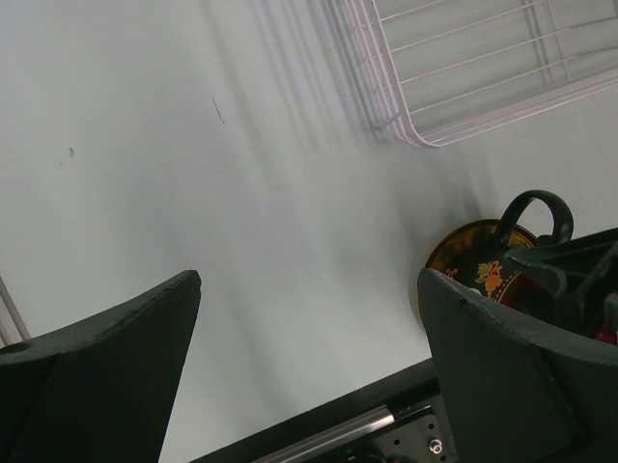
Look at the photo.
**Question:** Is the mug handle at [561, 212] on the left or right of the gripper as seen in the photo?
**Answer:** right

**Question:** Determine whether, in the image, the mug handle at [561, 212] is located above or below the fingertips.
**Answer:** above

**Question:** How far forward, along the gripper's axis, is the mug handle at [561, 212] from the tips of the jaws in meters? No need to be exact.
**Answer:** 0.12 m

